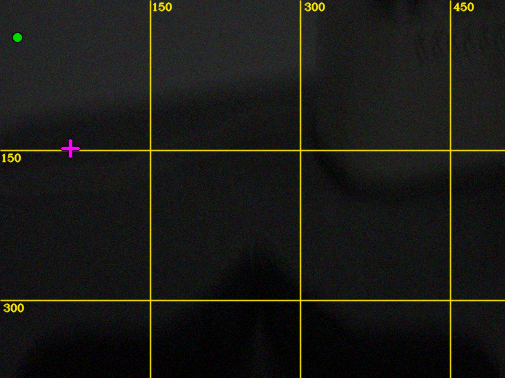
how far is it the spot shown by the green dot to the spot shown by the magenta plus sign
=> 24.3 cm
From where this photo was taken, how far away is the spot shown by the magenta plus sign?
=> 54.4 cm
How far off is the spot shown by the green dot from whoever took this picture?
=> 60.8 cm
